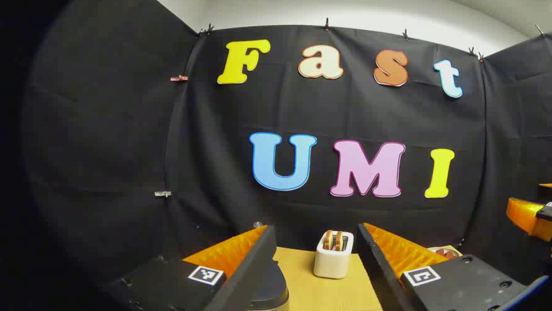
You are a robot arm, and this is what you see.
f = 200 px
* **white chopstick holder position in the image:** (333, 256)
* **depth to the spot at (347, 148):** 35.8 inches
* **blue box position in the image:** can't see any blue box
